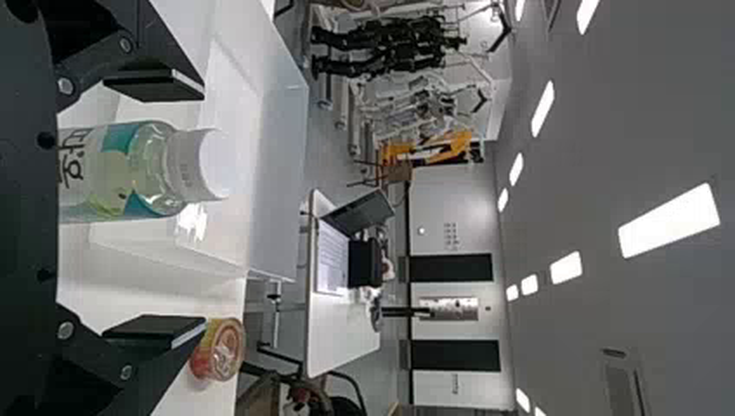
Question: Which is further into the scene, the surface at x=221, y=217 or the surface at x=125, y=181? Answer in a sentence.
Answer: The surface at x=221, y=217 is further.

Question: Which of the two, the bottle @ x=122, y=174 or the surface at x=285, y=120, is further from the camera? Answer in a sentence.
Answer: The surface at x=285, y=120 is further away.

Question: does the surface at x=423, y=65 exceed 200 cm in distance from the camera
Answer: Yep.

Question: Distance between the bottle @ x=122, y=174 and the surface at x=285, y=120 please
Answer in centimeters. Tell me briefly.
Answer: Somewhere around 46.0 cm.

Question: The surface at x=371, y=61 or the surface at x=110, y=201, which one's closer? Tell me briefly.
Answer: the surface at x=110, y=201

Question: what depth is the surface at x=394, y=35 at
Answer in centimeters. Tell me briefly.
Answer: Depth: 311.0 cm.

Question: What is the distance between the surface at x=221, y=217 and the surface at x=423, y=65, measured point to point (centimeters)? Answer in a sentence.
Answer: I'd say 313.7 cm.

